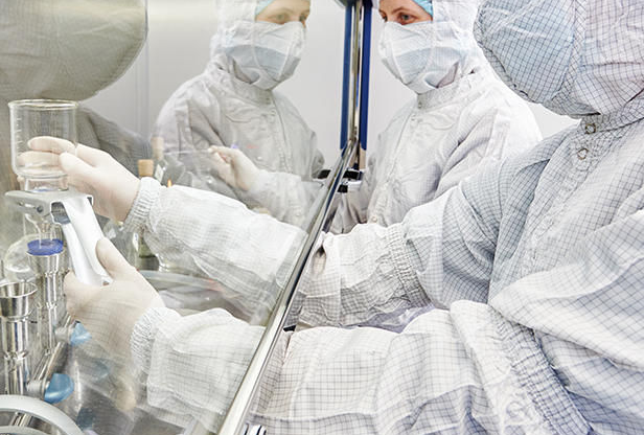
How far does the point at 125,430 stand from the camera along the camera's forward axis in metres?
0.47

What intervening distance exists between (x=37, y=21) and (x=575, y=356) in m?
0.61

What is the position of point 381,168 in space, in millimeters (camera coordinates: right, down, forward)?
(203, -175, 1924)

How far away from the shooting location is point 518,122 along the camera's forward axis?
5.43ft

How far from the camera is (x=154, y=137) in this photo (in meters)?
0.57

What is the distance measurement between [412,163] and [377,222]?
0.22 meters

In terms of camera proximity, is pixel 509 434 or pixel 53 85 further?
pixel 509 434

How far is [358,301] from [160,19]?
2.28 ft

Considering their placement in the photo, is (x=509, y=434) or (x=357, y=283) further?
(x=357, y=283)

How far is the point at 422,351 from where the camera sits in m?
0.64

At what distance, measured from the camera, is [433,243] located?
3.48 feet

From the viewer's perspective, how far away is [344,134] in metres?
2.54

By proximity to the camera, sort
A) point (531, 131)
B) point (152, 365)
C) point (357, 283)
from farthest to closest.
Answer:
point (531, 131), point (357, 283), point (152, 365)

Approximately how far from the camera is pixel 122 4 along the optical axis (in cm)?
47

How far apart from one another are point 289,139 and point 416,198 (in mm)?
667

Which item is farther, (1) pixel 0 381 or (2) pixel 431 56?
(2) pixel 431 56

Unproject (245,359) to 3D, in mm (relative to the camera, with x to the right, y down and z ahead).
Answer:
(-86, 154, 626)

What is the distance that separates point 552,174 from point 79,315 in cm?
72

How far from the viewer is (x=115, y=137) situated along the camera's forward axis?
521 mm

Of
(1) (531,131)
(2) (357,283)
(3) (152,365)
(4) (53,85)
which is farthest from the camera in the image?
(1) (531,131)

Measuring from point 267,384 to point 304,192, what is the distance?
0.68m

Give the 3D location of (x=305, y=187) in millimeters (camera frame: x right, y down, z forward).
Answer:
(-41, -75, 1324)

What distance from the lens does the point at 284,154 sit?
111cm
